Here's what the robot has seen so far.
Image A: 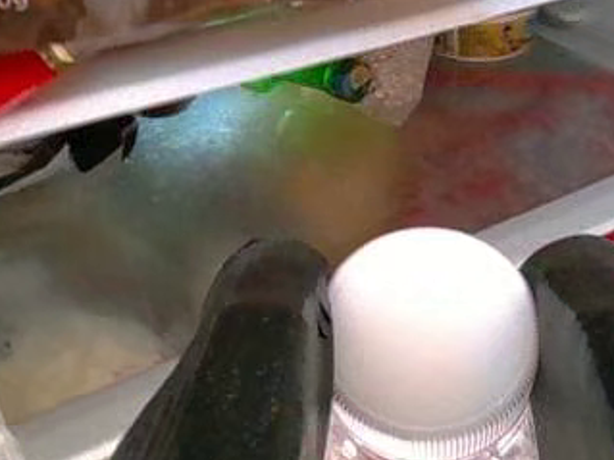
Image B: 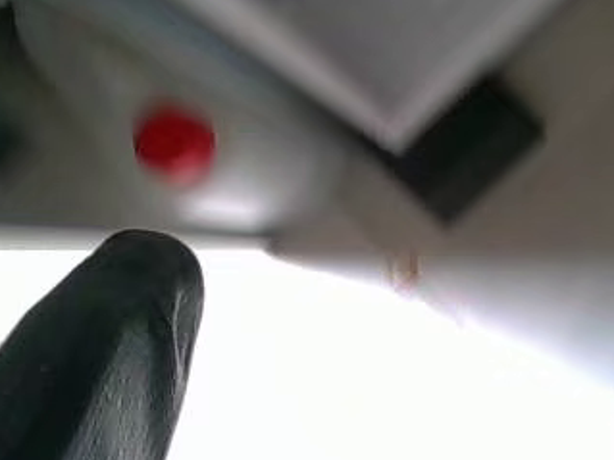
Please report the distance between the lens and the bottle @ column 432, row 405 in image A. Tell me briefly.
Its depth is about 8.8 cm.
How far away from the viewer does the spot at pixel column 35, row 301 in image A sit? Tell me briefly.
46.1 cm.
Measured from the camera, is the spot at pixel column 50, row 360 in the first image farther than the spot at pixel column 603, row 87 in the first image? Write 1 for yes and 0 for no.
0
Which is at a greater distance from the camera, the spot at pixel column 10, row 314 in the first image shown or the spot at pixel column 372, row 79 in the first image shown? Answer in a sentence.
The spot at pixel column 372, row 79 in the first image shown is the more distant one.
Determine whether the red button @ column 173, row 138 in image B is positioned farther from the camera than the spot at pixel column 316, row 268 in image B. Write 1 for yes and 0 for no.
0
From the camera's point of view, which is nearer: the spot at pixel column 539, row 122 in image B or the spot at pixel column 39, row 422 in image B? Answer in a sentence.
The spot at pixel column 39, row 422 in image B is closest.
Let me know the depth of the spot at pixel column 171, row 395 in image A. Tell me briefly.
It's roughly 6.9 cm from the lens.
